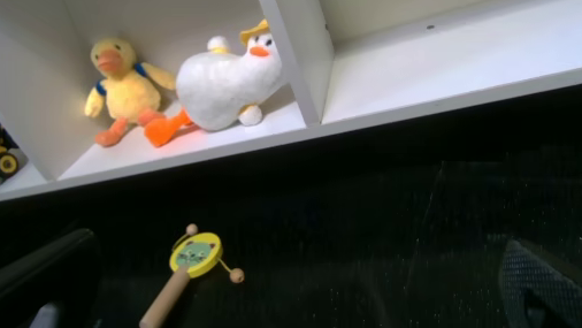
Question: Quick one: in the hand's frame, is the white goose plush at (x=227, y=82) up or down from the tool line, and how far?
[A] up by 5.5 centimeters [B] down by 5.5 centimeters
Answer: B

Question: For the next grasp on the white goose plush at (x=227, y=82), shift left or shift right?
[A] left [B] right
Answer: A

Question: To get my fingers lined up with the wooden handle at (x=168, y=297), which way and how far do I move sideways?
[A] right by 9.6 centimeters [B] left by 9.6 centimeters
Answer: B

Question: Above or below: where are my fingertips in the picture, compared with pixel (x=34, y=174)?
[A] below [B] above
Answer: A

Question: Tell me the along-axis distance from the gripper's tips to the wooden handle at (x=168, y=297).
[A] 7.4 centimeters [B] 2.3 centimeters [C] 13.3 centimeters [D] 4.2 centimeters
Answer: C

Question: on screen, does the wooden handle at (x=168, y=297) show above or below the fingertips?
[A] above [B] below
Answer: B

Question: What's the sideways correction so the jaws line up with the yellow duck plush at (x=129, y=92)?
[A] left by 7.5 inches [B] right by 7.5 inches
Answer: A

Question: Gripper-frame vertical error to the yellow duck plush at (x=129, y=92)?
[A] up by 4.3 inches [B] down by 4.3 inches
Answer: B

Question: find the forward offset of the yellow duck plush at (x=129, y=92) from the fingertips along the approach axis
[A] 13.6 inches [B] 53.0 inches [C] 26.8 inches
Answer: A

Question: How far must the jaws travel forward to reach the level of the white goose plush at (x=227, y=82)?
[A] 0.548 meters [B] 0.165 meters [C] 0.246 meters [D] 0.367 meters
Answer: C

